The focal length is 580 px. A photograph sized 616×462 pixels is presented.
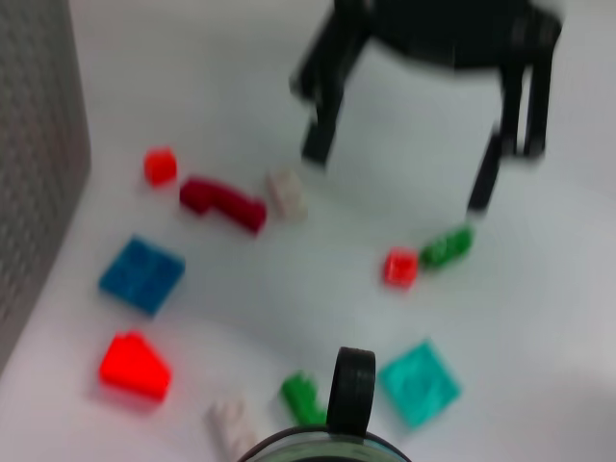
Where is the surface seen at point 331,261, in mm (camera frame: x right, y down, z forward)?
(17, 15, 336)

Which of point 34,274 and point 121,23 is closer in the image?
point 34,274

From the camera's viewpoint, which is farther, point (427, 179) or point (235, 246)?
point (427, 179)

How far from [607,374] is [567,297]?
0.157ft

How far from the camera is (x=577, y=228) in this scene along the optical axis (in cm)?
38.0

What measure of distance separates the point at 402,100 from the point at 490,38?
0.628 feet

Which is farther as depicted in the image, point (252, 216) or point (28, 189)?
point (252, 216)

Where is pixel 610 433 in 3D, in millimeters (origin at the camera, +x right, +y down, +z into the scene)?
(165, 106, 316)

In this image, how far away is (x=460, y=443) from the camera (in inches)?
11.74

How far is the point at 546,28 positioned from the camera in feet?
0.715

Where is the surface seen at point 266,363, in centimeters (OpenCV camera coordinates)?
(-1.8, 6.6, 30.0)

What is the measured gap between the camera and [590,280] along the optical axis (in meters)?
0.362

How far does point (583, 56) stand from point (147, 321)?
0.389 metres

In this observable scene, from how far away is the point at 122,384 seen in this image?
0.900 feet

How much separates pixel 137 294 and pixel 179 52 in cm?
17.9

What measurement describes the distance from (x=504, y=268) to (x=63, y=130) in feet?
0.837

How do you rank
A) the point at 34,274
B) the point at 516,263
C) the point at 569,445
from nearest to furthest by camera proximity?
the point at 34,274
the point at 569,445
the point at 516,263

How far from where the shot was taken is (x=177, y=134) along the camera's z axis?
35.9 centimetres

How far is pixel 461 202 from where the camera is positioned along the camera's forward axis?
1.226 feet

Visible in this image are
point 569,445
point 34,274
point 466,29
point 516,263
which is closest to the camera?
point 466,29

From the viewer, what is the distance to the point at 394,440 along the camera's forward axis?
11.52 inches

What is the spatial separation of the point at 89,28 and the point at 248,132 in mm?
127

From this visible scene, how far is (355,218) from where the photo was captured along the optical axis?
1.159 feet
